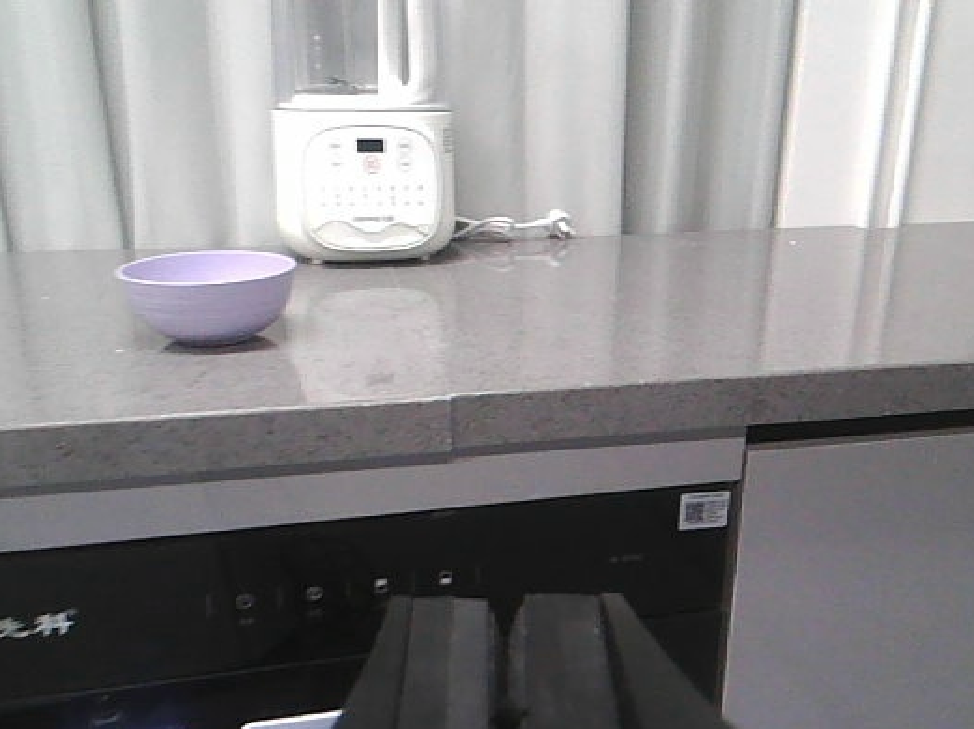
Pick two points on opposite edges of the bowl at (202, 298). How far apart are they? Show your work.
Actual size ≈ 11.5 cm
Edge pixels: (129, 298), (286, 298)
Apparent size = 286 - 129 = 157 px
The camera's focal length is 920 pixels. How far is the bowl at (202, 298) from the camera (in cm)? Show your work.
Depth = focal length × actual size / apparent size = 920 × 11.5 / 157 = 67.4 cm
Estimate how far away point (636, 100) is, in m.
1.25
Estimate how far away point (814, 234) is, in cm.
127.7
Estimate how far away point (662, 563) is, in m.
0.72
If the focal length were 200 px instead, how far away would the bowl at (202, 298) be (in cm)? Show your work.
Depth = focal length × actual size / apparent size = 200 × 11.5 / 157 = 14.6 cm
